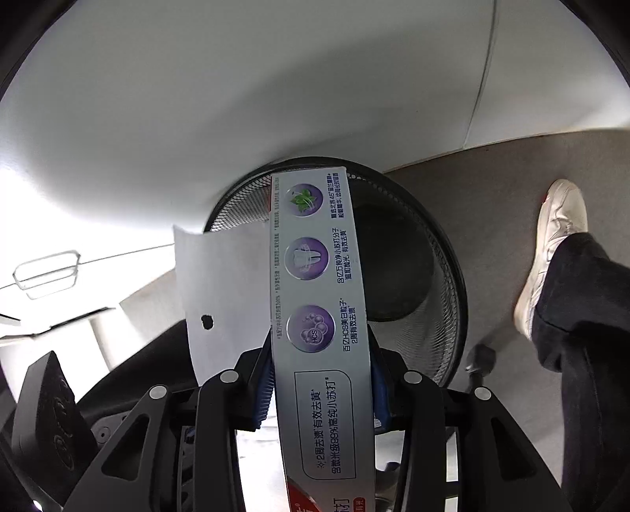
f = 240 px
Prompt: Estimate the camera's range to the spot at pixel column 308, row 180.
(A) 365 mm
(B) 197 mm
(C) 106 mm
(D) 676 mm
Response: (C) 106 mm

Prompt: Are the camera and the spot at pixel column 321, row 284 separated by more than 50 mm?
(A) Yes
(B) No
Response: (A) Yes

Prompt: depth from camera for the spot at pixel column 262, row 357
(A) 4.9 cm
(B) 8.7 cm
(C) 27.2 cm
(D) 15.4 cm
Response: (B) 8.7 cm

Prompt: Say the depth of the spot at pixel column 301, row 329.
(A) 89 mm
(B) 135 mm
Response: (A) 89 mm

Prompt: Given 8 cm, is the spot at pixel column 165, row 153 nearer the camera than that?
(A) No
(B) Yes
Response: (A) No

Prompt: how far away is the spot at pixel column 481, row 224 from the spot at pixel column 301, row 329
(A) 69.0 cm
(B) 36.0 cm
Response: (B) 36.0 cm

